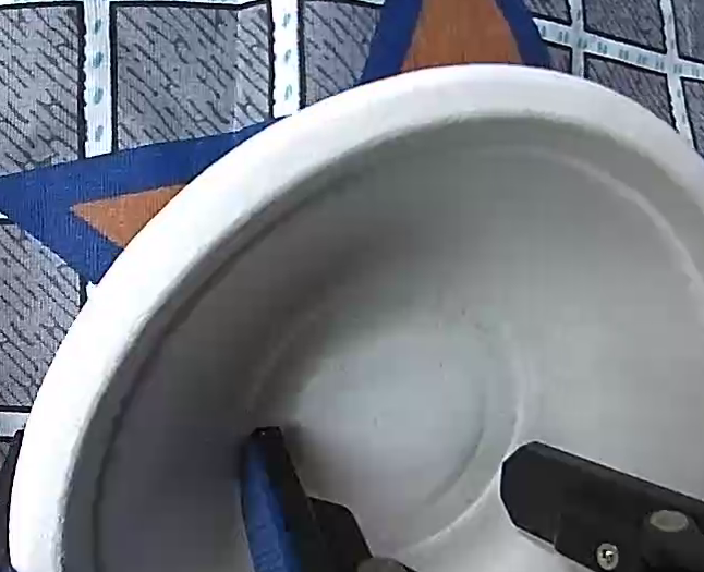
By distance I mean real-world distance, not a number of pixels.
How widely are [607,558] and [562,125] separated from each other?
6.6 centimetres

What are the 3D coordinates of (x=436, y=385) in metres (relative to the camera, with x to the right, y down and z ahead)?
(0.017, 0.019, 0.132)

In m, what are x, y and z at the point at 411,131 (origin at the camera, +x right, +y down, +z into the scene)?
(0.008, -0.018, 0.080)

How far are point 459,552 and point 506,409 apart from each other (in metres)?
0.031

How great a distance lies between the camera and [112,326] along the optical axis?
7.4cm

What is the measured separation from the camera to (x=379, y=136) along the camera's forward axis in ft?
0.259

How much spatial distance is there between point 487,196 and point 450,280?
21 mm

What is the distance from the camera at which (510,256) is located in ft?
0.392

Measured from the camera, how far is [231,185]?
0.075 m

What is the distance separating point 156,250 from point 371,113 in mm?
30

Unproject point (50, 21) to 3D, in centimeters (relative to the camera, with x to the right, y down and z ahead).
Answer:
(-6.7, -6.3, 13.7)

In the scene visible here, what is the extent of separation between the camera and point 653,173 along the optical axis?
0.096 metres

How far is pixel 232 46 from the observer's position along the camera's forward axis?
0.496 feet

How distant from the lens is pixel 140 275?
0.243ft

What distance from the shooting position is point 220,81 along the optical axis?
151 mm

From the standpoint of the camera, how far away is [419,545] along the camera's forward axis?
0.136m
